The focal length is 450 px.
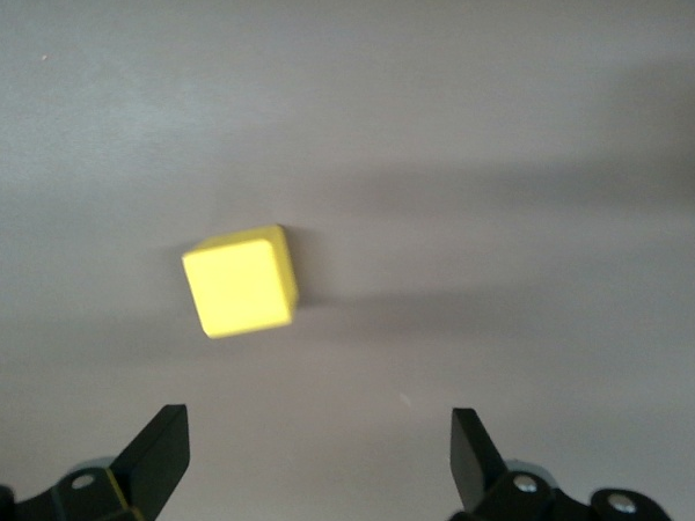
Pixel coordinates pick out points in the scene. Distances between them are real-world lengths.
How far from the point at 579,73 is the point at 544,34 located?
0.033 m

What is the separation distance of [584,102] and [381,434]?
10.42 inches

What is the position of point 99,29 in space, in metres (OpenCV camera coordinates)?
(-0.144, -0.134, 0.258)

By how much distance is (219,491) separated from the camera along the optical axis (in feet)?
1.119

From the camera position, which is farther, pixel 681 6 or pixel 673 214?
pixel 673 214

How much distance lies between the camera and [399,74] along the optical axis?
268 millimetres

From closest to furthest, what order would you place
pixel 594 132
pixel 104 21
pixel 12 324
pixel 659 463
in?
pixel 104 21 < pixel 594 132 < pixel 12 324 < pixel 659 463

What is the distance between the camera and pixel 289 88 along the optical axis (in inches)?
10.58

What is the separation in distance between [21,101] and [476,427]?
0.306 m

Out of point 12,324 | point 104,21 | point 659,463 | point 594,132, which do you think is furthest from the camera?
point 659,463

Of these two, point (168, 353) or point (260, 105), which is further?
point (168, 353)

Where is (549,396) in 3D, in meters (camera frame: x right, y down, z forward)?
(0.149, 0.100, 0.327)

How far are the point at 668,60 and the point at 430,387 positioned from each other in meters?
0.261

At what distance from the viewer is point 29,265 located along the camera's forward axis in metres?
0.293

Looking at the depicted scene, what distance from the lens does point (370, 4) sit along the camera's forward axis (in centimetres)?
25.8

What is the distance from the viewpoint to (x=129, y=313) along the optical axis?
11.92 inches

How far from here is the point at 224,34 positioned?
26.0cm

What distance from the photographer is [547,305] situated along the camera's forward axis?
309mm

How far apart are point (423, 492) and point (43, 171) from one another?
0.348 m

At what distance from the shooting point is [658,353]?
1.052 ft

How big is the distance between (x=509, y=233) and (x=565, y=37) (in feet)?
0.403

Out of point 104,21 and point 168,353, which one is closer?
point 104,21

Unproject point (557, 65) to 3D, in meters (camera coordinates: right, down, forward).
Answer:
(0.128, -0.119, 0.269)
